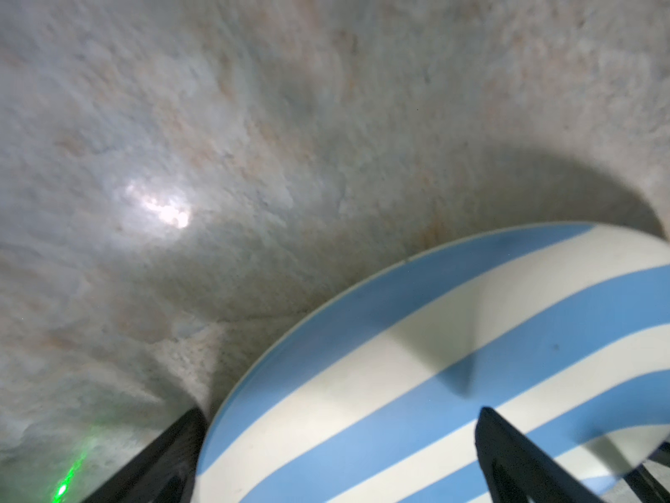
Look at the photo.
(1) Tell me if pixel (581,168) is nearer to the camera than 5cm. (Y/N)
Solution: N
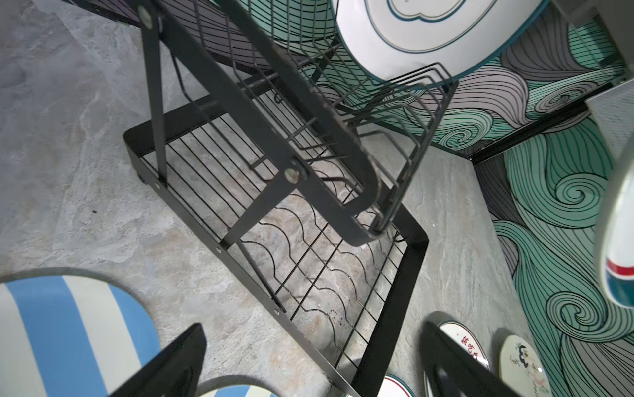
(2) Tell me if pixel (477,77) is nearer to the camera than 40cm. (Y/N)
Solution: N
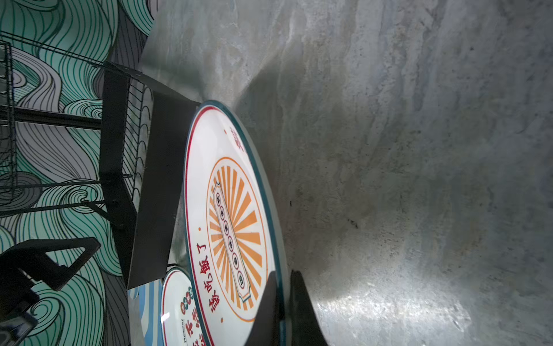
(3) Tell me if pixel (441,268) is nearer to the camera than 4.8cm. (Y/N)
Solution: N
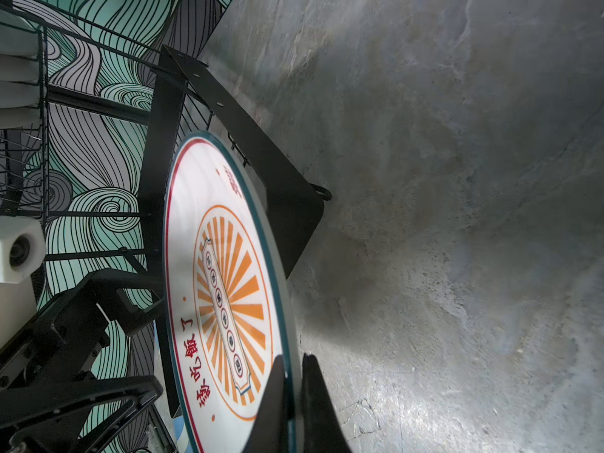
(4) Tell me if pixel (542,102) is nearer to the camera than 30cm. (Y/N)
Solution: Y
